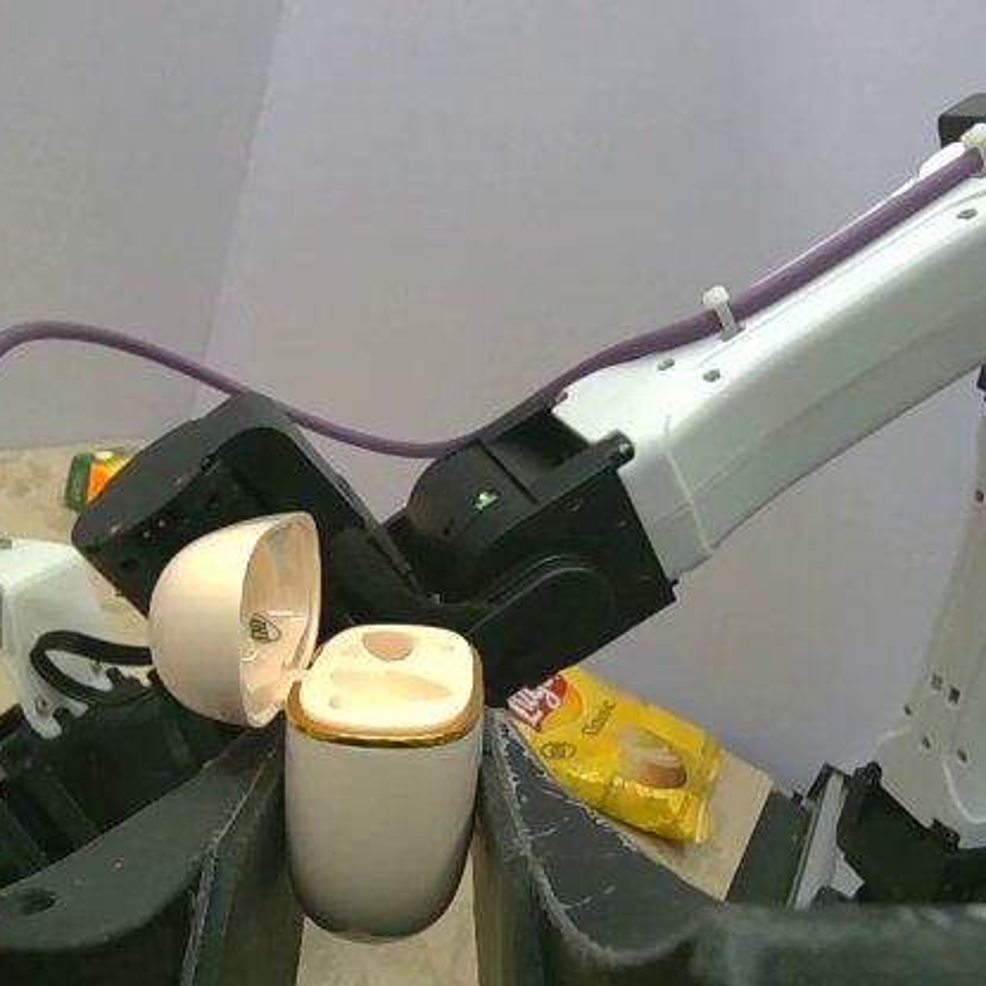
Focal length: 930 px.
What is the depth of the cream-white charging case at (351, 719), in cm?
10.6
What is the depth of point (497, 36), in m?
0.786
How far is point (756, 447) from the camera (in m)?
0.286
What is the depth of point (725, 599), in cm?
78.5
